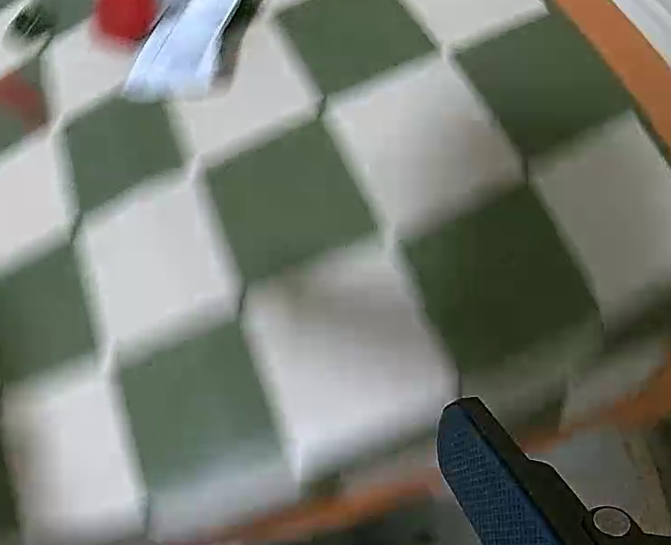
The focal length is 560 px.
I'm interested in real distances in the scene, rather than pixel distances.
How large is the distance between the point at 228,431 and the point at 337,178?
0.446 feet

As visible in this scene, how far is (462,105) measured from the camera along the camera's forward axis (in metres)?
0.288

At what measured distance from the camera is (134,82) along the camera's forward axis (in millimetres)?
325

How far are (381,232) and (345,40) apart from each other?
0.404ft

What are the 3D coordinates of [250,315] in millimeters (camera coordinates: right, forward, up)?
(-40, 268, -21)

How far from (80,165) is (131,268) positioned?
83mm

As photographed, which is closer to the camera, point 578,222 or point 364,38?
point 578,222

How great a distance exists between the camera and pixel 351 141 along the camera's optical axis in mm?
290

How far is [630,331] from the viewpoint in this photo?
0.259 meters

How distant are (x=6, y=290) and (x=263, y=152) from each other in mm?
174

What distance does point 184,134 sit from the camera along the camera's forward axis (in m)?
0.308

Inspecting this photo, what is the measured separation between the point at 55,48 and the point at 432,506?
959 mm

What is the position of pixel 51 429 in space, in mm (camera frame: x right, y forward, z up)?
(-147, 263, -87)

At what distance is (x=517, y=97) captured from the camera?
0.285 m

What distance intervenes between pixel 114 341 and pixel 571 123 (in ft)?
0.879

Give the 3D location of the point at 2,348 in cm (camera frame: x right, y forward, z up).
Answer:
(-19.0, 28.2, -4.7)

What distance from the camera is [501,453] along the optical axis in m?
0.099

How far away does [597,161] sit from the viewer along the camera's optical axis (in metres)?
0.267

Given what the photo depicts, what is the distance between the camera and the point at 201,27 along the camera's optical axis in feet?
1.078

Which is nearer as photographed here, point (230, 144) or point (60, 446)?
point (60, 446)

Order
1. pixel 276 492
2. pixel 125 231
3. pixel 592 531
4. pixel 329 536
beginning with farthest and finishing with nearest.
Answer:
pixel 329 536 > pixel 125 231 > pixel 276 492 > pixel 592 531

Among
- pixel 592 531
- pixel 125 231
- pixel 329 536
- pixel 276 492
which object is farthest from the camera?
pixel 329 536

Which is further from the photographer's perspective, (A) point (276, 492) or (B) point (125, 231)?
(B) point (125, 231)
